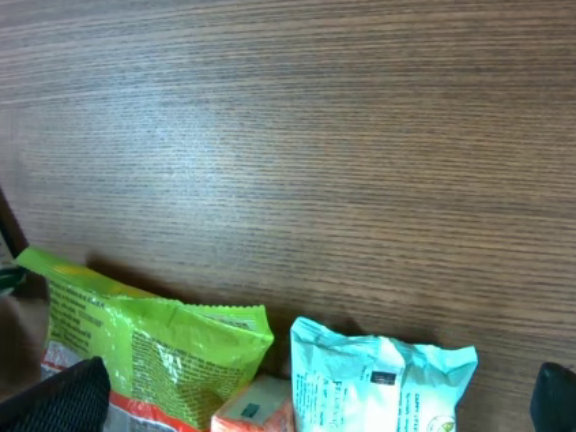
From where the picture was taken, the point at (135, 371) is about nine inches away.
Of the point at (26, 379) and the point at (283, 220), the one farther from the camera is the point at (26, 379).
Looking through the camera, the point at (493, 312) is about eight inches away.
The point at (55, 217) appears at a camera distance of eleven inches.
